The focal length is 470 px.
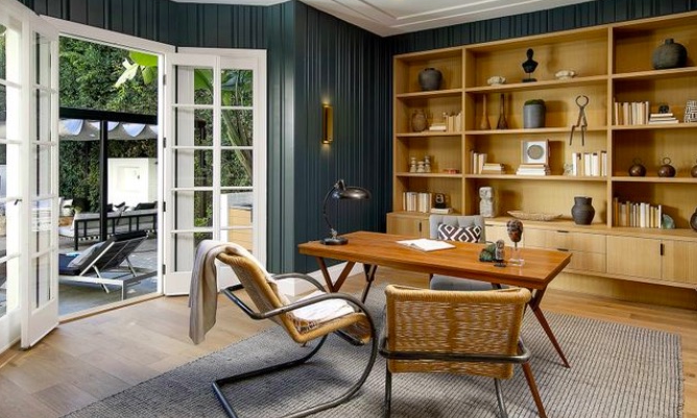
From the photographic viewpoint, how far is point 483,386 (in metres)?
2.62

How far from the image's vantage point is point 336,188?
3.35m

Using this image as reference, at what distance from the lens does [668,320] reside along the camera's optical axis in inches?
146

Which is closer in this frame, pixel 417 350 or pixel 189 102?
pixel 417 350

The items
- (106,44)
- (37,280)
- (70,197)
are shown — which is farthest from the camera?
(70,197)

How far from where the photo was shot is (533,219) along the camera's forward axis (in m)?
4.77

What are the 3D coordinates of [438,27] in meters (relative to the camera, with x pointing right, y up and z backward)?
(1.05, 2.11, -5.39)

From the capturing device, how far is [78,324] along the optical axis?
12.4 ft

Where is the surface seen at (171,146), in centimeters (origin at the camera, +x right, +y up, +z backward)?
(-165, 59, -449)

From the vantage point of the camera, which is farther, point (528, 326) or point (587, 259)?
point (587, 259)

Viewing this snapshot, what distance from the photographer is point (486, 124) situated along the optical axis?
5.16 meters

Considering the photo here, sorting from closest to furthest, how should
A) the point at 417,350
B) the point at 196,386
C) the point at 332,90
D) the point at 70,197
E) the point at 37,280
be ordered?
the point at 417,350 < the point at 196,386 < the point at 37,280 < the point at 332,90 < the point at 70,197

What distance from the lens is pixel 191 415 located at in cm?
236

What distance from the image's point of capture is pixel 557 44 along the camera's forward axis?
4817 millimetres

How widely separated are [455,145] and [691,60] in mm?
2409

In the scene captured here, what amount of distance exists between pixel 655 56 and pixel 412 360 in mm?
3803

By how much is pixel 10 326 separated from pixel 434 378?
2814 millimetres

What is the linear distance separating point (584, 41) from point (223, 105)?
3.69 m

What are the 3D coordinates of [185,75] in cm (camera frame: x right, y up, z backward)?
(-156, 128, -456)

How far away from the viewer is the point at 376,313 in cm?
386

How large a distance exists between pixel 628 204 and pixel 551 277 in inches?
98.4

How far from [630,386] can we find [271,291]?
2.06 m

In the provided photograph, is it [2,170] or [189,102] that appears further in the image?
[189,102]
